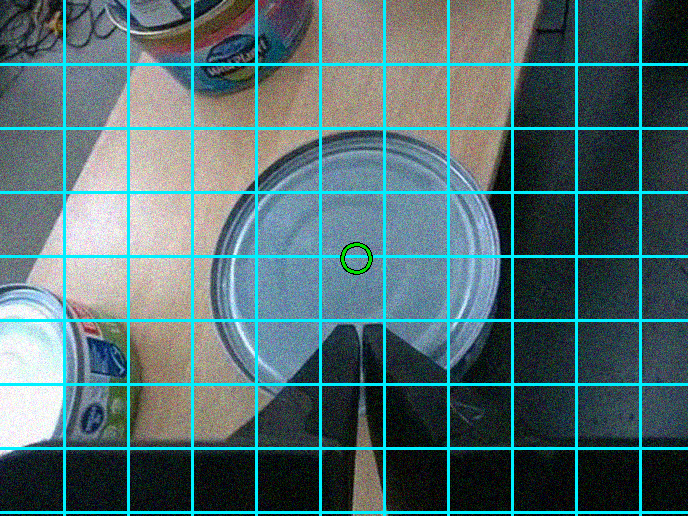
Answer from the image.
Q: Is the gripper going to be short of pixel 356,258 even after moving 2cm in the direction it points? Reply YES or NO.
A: YES
